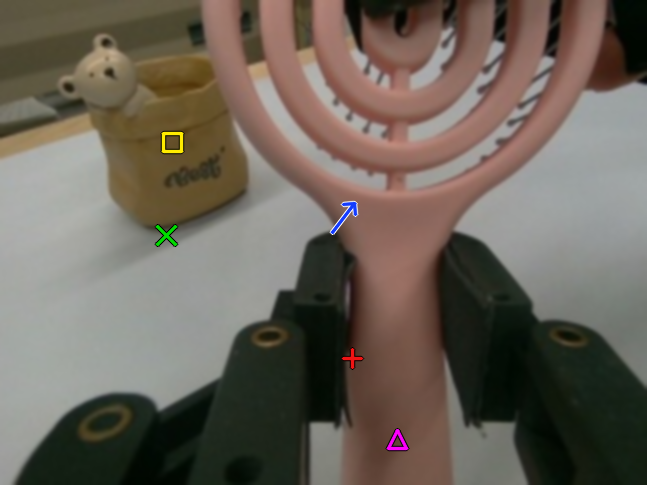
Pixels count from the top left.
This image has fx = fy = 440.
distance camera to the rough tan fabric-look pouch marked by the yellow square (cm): 23.8
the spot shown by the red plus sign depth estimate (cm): 8.4
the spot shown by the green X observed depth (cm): 26.6
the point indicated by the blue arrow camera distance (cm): 8.0
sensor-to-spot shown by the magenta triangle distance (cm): 7.9
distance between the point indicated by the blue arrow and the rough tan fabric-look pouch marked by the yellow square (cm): 18.6
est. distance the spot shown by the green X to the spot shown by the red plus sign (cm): 20.9
